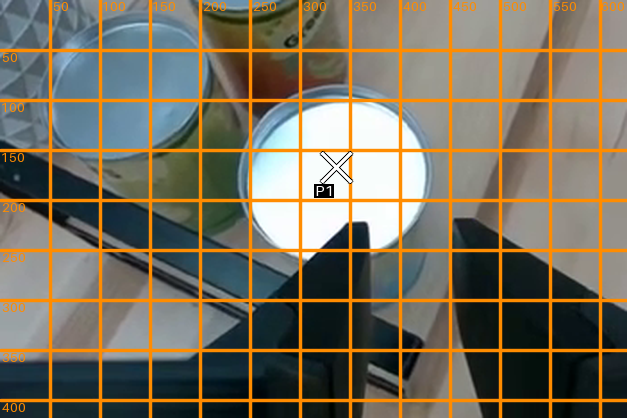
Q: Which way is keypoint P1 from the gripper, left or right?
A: Left
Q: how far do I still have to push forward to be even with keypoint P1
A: 3.9 inches
